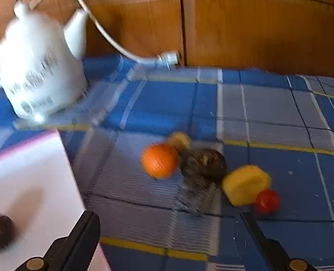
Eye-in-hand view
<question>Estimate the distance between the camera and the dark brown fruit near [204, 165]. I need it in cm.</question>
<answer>roughly 24.8 cm</answer>
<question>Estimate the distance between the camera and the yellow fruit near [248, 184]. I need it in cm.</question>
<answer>roughly 23.0 cm</answer>
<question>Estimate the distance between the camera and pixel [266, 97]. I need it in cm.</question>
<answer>roughly 38.1 cm</answer>
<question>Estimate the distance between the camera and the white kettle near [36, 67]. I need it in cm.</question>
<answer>roughly 32.2 cm</answer>
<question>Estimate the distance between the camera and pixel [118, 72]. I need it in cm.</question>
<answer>roughly 48.5 cm</answer>
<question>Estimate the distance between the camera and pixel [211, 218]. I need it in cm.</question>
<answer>roughly 22.6 cm</answer>
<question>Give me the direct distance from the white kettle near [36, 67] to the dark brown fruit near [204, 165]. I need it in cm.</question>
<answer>roughly 27.9 cm</answer>
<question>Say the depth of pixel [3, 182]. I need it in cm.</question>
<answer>roughly 26.8 cm</answer>
